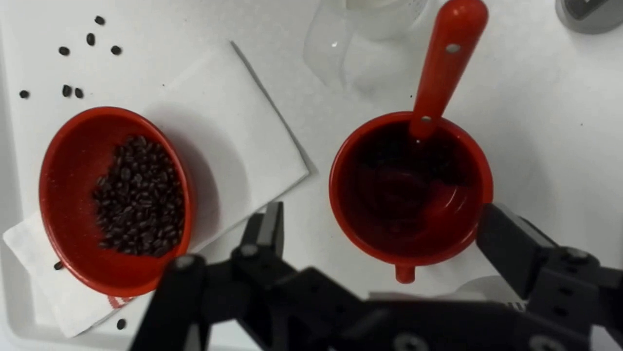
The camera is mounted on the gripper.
I'd like the distance from the camera to the red bowl at column 78, row 180. (Unit: millimeters) Just the number.
330
farther from camera: the spot at column 17, row 75 or the spot at column 129, row 129?
spot at column 17, row 75
Between the spot at column 285, row 307 and the red bowl at column 78, row 180, how far is it, in millimeters? Just the number.
317
does the spot at column 285, row 307 sit closer to the lens than the spot at column 157, row 279 does
Reply YES or NO.
YES
How far is the spot at column 197, row 292 from where the picture was taken, in millimeters? Just the number.
94
